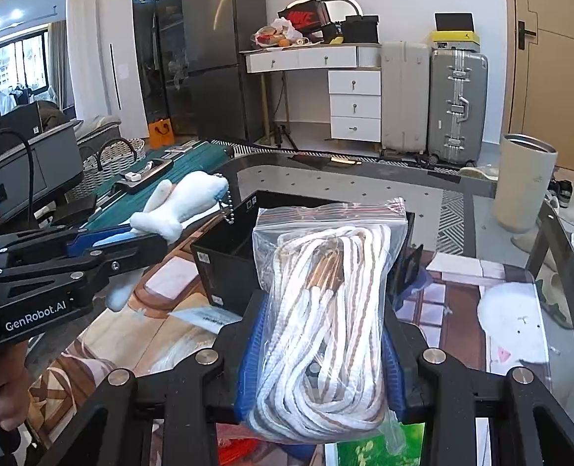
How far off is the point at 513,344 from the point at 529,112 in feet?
7.42

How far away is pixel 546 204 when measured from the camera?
0.40 m

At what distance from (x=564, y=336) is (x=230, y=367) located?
1.026 feet

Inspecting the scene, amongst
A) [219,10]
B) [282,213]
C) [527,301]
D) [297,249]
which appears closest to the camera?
[297,249]

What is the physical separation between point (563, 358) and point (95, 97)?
404.8 centimetres

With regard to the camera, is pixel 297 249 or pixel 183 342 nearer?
pixel 297 249

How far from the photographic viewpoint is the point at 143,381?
0.246 feet

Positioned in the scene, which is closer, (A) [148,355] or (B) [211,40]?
(A) [148,355]

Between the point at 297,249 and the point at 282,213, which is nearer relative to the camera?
the point at 297,249

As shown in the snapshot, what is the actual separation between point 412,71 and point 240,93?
123.8cm

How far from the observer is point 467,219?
15.48 inches

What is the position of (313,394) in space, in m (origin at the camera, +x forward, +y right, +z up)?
(0.085, 0.007, -0.050)

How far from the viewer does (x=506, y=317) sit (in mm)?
231

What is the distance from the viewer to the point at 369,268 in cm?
11.5

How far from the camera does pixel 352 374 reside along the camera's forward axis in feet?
0.28

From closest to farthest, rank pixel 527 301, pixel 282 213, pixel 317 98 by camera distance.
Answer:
1. pixel 282 213
2. pixel 527 301
3. pixel 317 98

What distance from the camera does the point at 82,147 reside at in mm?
1449

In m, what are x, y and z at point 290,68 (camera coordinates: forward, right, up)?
(1.833, 0.000, 1.106)

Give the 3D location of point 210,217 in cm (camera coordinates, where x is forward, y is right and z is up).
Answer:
(46.2, -11.9, 2.4)

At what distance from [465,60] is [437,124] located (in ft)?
1.47

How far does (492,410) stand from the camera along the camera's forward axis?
58mm

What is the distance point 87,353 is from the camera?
0.802 ft

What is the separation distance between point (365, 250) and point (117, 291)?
142 millimetres
